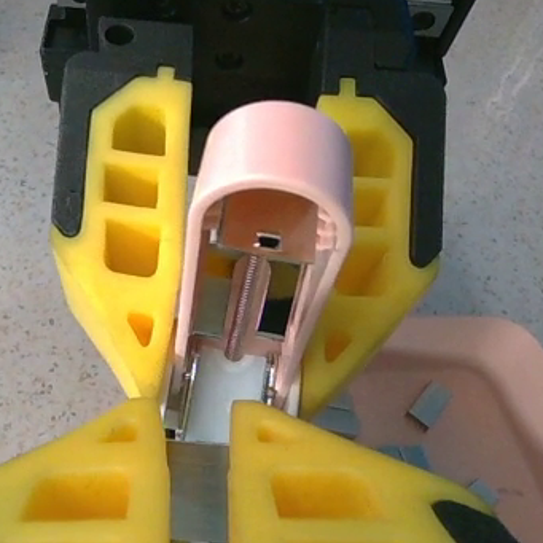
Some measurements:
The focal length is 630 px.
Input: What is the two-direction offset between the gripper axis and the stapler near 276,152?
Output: 1.0 cm right, then 4.3 cm up
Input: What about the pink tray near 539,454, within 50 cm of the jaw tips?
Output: yes
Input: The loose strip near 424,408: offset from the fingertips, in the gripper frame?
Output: 11.9 cm right, then 16.4 cm down, then 17.4 cm forward
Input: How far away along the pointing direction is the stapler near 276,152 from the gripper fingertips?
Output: around 0.6 cm
